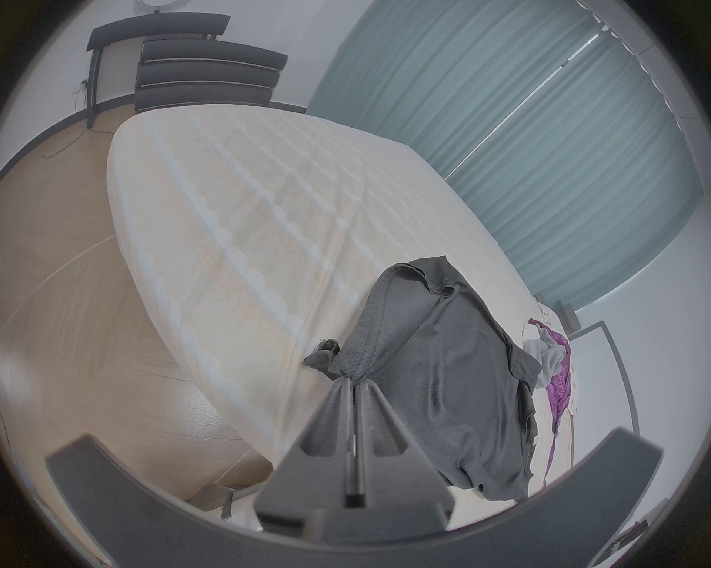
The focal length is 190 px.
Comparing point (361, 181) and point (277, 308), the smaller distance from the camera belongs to point (277, 308).
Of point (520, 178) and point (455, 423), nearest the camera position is point (455, 423).
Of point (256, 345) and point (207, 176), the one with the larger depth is point (207, 176).
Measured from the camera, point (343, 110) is 1460 millimeters away.
